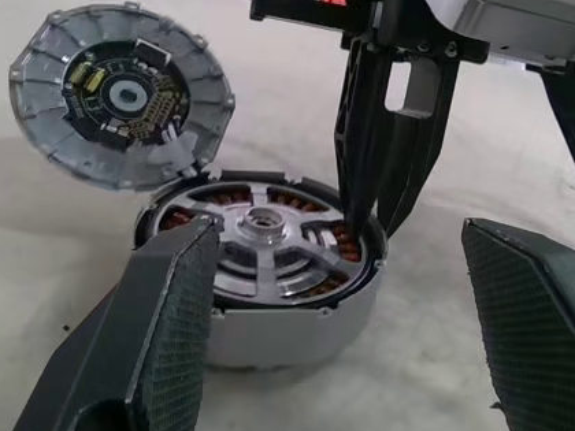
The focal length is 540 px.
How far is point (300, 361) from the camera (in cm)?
17.9
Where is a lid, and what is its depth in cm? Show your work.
Pixel: (121, 95)
Endpoints: (25, 48), (218, 145)
Size in the image = √((218 - 25)² + (145 - 48)²) = 216 px
Physical size ≈ 7.8 cm
Depth = focal length · physical size / size in the image = 540 · 7.8 / 216 = 19.5 cm
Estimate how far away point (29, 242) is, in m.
0.208
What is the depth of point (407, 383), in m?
0.185
